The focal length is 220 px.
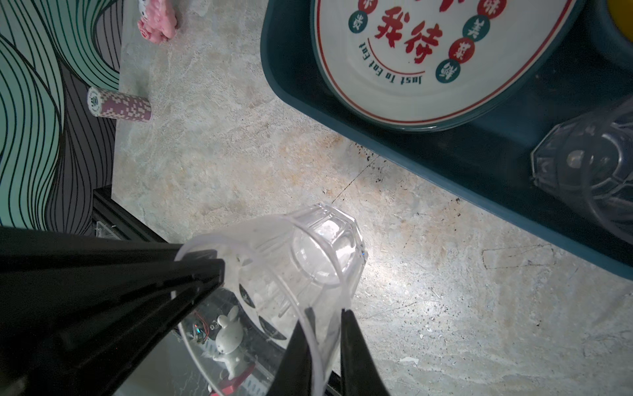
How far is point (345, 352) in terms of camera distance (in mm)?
70

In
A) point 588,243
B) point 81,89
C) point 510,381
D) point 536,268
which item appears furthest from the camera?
point 81,89

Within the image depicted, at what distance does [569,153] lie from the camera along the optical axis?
0.456 feet

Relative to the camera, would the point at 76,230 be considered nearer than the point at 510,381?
No

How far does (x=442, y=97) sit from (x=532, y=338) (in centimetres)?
23.3

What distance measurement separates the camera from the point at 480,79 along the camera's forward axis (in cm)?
17.4

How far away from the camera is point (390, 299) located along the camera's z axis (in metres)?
0.266

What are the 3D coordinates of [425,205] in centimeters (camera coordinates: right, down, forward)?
(10.6, 1.0, 23.7)

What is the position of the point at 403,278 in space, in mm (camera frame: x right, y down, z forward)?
(89, 90, 257)

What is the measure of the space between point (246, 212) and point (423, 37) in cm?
29.0

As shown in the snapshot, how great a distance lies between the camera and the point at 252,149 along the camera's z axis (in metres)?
0.315

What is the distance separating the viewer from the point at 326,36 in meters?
0.214

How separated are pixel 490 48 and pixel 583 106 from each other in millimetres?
89

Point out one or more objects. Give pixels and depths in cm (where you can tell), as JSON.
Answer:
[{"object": "plastic bin", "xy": [294, 92], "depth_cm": 21.0}, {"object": "clear glass tumbler", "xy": [308, 257]}, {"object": "pink figurine", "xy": [157, 25], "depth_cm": 31.2}, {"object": "white printed plate", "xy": [428, 85], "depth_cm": 19.4}]

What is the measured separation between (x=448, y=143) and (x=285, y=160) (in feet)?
0.624

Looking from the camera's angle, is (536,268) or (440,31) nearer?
(440,31)

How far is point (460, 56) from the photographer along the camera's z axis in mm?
183

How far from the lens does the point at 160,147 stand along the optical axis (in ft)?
1.277
